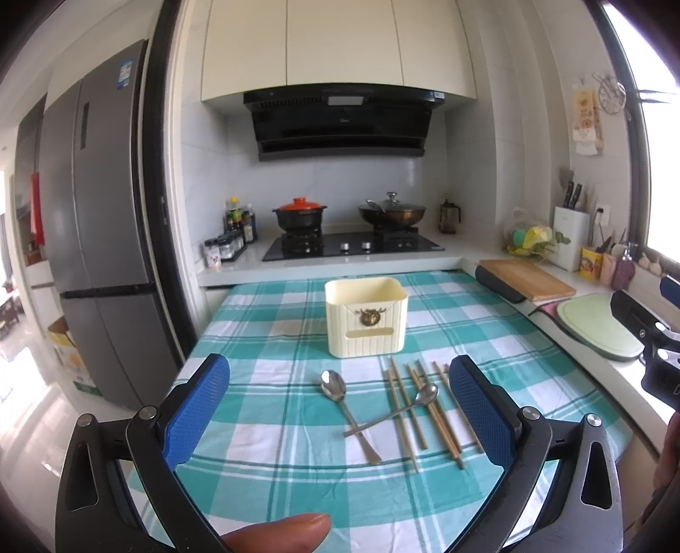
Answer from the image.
### Give a pixel on the red-lidded pot, and its distance along the optical axis in cm.
[300, 215], 108 cm

### Give a pixel on the cream ribbed utensil holder, and its distance along the optical axis in cm.
[366, 317], 49 cm

### Where in the image do you see the wok, and how far from the camera (in cm)?
[391, 211], 104 cm

